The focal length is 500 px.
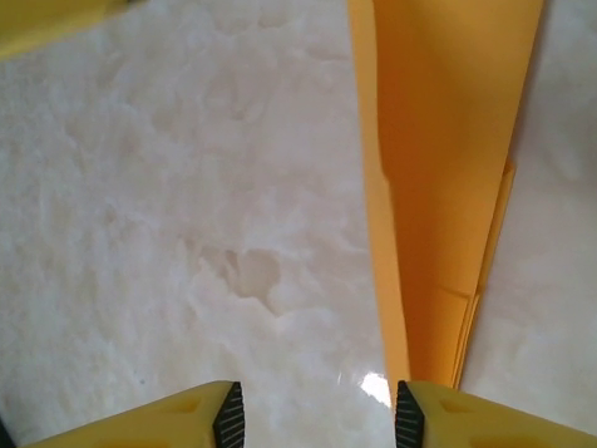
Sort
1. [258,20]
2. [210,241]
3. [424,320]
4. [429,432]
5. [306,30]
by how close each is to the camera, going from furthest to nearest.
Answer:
[210,241] > [258,20] > [306,30] > [424,320] > [429,432]

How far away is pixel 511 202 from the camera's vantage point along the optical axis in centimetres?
15.1

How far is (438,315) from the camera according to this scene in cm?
16.5

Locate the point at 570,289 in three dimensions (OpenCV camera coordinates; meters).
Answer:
(0.079, 0.019, 0.139)

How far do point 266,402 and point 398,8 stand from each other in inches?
6.96

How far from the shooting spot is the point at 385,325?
181 mm

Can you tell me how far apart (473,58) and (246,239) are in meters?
0.131

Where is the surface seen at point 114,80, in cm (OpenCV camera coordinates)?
(-12.2, -9.5, 33.0)

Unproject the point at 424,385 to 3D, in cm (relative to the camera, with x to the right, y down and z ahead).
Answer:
(2.2, 2.8, 8.5)

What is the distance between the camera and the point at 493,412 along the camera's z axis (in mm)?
75

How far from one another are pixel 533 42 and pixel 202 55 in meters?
0.173

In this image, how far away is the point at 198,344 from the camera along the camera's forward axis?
0.879 ft

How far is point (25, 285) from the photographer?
0.455 metres

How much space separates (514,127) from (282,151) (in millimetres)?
102

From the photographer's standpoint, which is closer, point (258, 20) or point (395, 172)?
point (395, 172)

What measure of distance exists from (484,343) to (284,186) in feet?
0.350

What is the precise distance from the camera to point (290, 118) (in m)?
0.217

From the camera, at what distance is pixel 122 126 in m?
0.324

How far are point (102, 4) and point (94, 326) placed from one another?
0.294m

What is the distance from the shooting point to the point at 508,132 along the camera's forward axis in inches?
5.80

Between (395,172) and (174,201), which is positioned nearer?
(395,172)

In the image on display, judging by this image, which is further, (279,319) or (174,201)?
(174,201)

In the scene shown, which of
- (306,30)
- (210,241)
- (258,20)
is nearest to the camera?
(306,30)
